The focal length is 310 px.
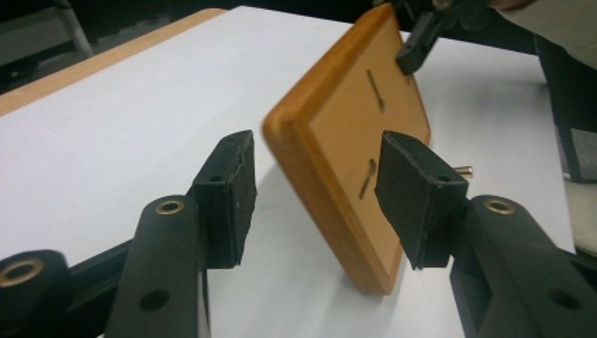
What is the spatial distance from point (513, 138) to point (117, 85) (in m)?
0.435

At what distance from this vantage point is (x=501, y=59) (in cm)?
42.7

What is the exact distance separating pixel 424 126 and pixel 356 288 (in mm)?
160

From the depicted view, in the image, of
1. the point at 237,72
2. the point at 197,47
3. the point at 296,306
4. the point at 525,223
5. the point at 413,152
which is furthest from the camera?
the point at 197,47

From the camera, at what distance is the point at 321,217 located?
147 millimetres

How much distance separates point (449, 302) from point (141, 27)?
2.472 meters

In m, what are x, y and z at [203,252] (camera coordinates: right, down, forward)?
(-0.021, 0.019, 0.068)

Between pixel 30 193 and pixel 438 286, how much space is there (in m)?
0.304

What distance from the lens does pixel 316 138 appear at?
5.07 inches

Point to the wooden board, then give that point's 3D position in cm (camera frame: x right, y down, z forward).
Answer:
[352, 162], at (2.7, -0.3, 15.3)

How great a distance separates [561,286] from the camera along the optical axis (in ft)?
0.169

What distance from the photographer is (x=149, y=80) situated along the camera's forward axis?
1.207 feet

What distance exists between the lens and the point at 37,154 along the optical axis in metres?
0.271

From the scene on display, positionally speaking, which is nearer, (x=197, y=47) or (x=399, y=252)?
(x=399, y=252)

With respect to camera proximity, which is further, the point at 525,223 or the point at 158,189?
the point at 158,189

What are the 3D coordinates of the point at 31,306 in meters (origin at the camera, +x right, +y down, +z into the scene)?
(-0.045, 0.023, 0.052)

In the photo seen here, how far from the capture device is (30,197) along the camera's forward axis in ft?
0.766

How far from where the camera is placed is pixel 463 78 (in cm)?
38.5
